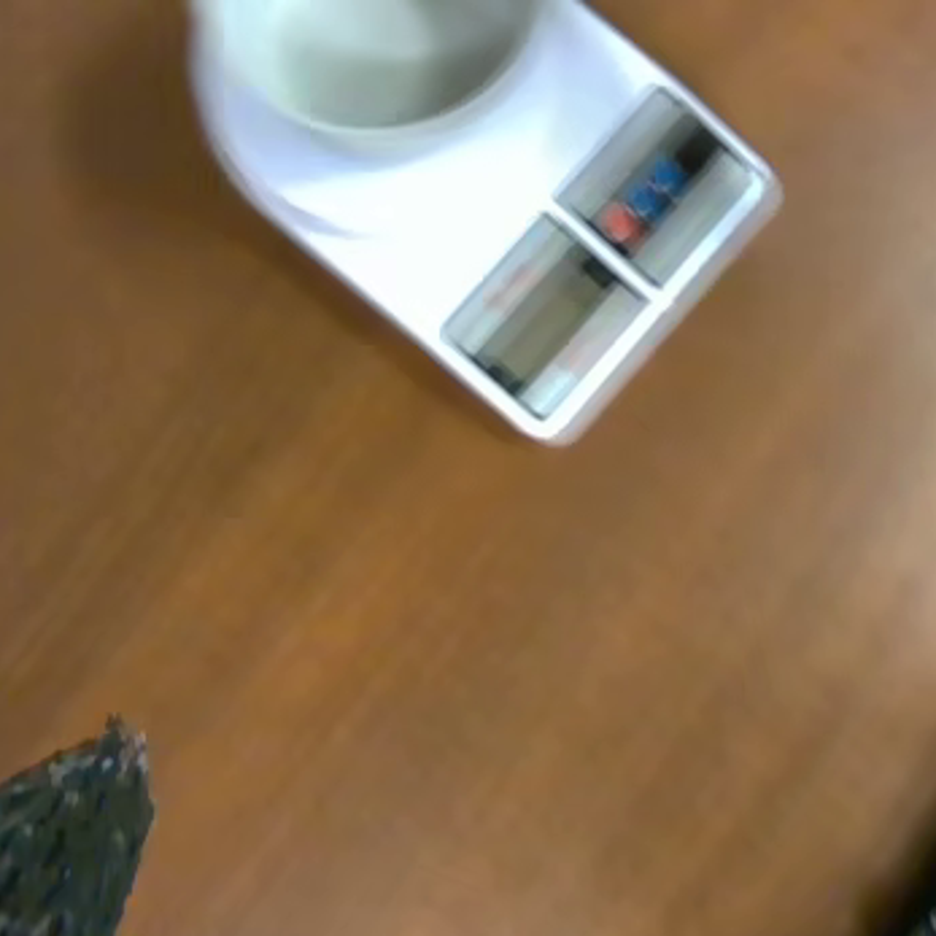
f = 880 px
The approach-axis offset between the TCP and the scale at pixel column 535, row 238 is 0.29 m.
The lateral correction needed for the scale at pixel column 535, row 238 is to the left.
